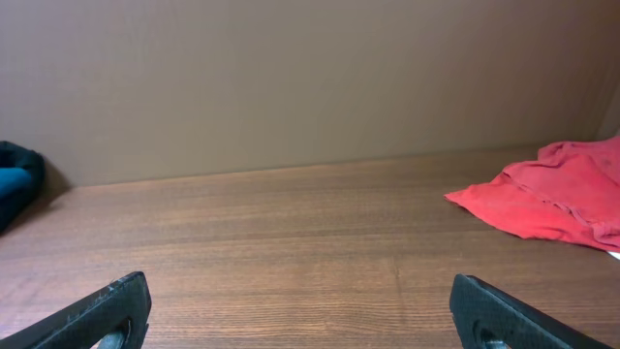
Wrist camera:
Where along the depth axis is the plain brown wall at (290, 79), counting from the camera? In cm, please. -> 55.2 cm
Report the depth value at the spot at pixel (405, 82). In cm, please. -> 54.8 cm
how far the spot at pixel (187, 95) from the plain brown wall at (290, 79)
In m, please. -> 0.192 m
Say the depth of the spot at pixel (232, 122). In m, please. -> 0.596 m
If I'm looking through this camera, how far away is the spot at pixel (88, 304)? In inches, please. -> 2.8 in
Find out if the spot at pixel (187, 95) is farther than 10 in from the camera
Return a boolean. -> true
